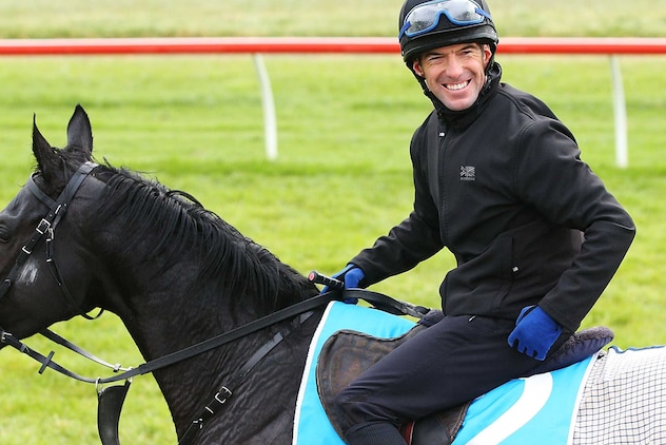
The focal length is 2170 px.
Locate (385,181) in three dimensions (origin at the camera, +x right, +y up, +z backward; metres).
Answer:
(0.46, 0.36, -19.28)

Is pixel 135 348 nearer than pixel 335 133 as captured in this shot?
Yes

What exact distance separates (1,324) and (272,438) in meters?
1.06

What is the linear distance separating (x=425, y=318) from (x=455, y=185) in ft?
2.01

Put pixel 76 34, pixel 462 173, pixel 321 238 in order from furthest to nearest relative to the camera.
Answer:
pixel 76 34 → pixel 321 238 → pixel 462 173

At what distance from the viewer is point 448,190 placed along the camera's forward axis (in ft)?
22.4

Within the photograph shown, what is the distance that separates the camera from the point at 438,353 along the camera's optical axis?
257 inches

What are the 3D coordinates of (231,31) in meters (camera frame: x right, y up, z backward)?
(-1.62, 3.05, -34.69)

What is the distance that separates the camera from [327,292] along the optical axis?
7.53 meters

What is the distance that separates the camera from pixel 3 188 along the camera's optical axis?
19.3 m

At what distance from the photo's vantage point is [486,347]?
654cm

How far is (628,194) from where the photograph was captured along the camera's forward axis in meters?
18.0

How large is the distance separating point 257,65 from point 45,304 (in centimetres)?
1247

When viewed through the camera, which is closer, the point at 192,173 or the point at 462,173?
the point at 462,173

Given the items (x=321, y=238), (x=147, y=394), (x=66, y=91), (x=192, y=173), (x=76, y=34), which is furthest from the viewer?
(x=76, y=34)

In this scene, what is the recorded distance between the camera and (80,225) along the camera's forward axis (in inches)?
282

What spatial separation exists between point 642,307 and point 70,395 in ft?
12.9

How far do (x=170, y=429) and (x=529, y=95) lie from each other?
4.95m

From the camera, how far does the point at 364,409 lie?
6414 millimetres

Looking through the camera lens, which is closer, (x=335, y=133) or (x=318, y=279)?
(x=318, y=279)

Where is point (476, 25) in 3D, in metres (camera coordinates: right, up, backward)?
(0.44, 0.60, -6.64)

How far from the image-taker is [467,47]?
676 centimetres

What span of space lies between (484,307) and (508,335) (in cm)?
13
